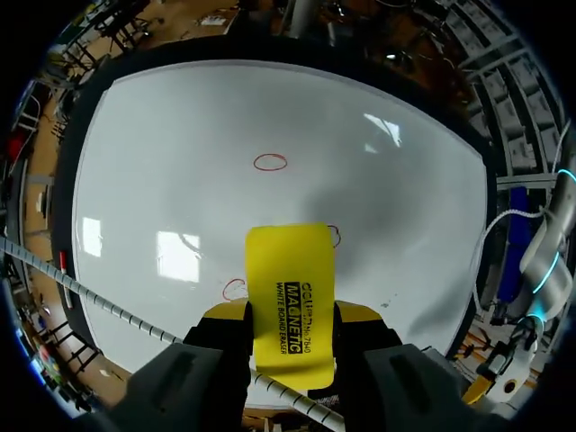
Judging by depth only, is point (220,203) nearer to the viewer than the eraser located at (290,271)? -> no
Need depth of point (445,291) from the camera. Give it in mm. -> 266 mm from the camera.
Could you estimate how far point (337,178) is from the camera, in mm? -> Around 224 mm.
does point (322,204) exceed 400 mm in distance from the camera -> no
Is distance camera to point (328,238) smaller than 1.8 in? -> no
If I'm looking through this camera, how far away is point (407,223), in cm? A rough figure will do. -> 24 cm or so.
